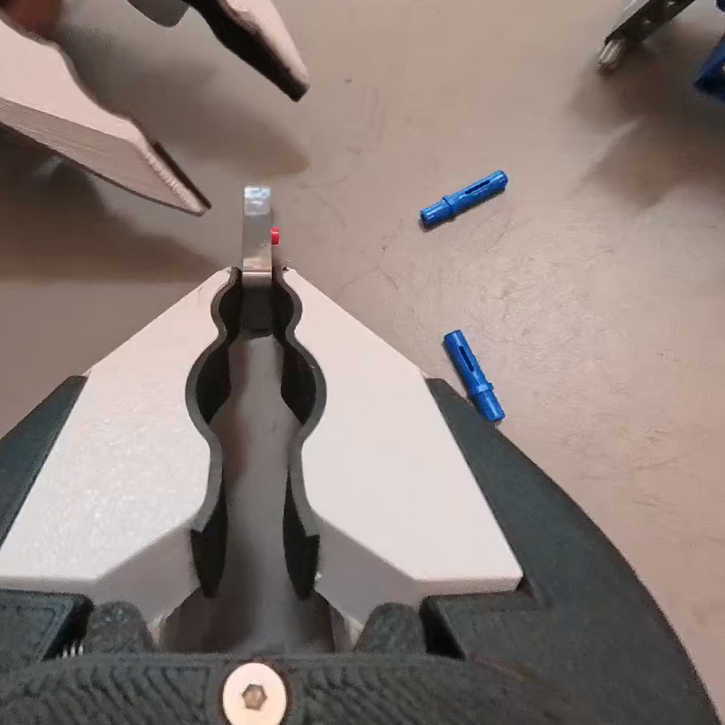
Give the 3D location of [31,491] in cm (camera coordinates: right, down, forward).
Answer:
(-4.5, 1.8, 6.7)

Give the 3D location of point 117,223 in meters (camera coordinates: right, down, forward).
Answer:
(-0.084, -0.047, 0.168)

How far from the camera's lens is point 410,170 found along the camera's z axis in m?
0.162

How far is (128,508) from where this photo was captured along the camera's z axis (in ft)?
0.224

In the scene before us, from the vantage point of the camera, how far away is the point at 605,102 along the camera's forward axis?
160 millimetres

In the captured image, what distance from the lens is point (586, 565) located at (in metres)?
0.074

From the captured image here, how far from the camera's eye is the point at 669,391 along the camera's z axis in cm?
14.2

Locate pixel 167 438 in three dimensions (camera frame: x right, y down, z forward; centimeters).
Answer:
(-3.0, 1.1, 7.9)

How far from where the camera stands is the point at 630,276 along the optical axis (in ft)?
0.489

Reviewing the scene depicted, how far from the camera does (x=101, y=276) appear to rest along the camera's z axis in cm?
16.4

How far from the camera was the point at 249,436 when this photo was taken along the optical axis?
0.148 metres

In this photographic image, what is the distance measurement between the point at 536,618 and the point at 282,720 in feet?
0.101

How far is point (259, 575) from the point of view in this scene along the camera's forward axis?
13.9cm
